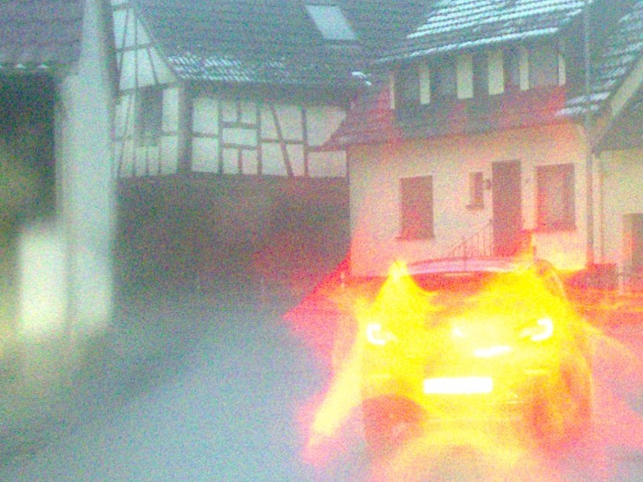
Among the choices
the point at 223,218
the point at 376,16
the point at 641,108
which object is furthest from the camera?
the point at 376,16

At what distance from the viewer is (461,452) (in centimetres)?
1971

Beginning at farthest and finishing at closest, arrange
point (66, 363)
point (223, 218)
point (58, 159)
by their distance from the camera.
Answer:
point (223, 218)
point (58, 159)
point (66, 363)

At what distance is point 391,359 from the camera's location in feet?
65.1

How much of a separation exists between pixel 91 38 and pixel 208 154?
33663 mm

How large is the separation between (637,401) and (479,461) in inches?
49.4

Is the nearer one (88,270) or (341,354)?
(341,354)

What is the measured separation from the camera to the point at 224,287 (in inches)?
2440

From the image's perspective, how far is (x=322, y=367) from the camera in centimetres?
1991

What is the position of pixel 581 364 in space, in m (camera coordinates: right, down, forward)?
(1.94, 0.91, 19.59)

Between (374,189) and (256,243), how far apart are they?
307 cm

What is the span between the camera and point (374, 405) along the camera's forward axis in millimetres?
19808

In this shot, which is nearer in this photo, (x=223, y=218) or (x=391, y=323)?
(x=391, y=323)

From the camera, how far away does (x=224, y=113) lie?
62343 millimetres

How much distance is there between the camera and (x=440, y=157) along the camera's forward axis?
59791 millimetres

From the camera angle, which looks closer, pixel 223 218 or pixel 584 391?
pixel 584 391

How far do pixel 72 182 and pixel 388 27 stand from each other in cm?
3836

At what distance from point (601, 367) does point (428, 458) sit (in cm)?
148

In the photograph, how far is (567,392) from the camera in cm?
1966

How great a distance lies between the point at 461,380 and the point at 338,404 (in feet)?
3.09

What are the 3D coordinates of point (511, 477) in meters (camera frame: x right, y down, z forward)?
(1.42, 1.76, 19.60)

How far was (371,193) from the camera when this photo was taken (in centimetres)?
6429

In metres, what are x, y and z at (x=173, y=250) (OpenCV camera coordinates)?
(-3.51, 0.24, 62.82)
